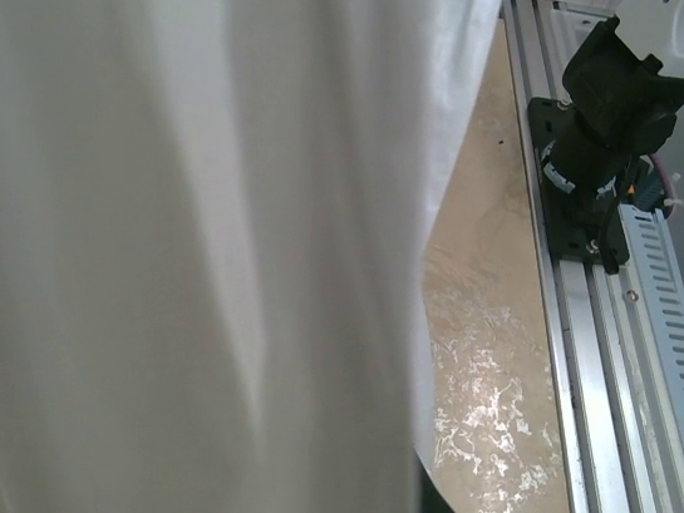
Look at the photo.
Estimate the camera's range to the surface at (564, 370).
It's 371 mm away.

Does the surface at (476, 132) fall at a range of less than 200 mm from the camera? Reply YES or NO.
NO

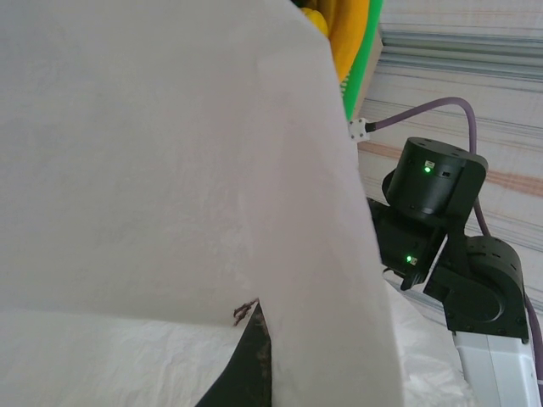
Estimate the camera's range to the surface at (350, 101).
It's 462 mm away.

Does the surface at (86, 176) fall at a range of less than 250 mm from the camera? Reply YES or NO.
YES

